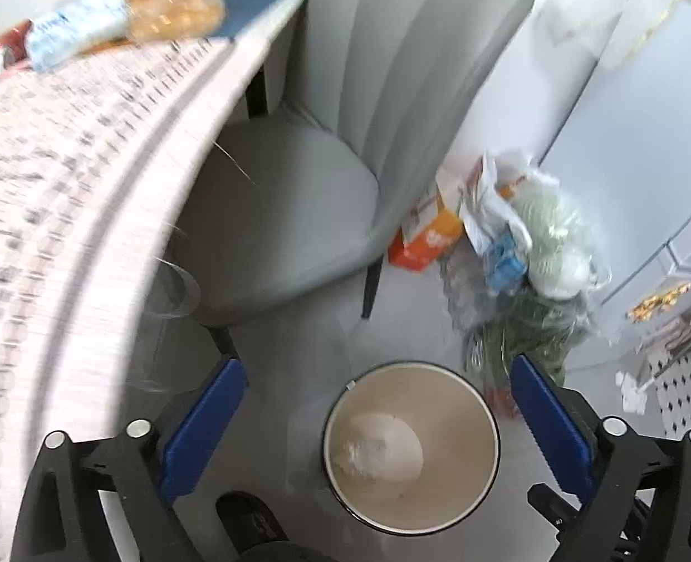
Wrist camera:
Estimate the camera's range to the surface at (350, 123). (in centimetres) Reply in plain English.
I'd estimate 64.3 centimetres.
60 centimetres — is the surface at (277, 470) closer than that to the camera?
no
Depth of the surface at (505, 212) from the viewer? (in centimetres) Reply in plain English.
Approximately 70.2 centimetres.
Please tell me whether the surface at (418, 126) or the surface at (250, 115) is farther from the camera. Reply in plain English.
The surface at (250, 115) is deeper.
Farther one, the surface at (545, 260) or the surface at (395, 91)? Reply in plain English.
The surface at (545, 260) is further.
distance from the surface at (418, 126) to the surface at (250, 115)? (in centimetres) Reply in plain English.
Around 47.5 centimetres, point to point.
